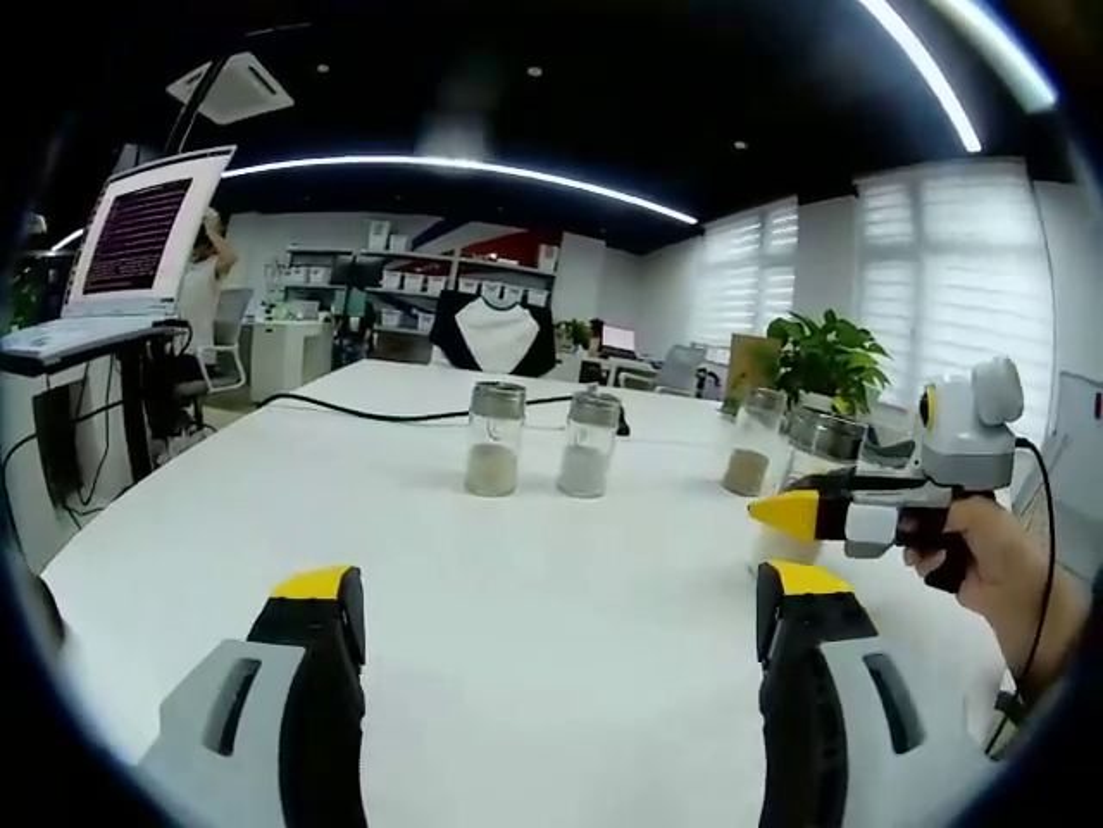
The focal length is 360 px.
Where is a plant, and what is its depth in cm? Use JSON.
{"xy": [829, 357], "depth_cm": 73.8}
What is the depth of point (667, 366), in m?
2.647
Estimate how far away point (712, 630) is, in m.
0.160
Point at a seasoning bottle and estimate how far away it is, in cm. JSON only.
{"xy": [495, 418], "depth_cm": 27.7}
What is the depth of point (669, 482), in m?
0.388
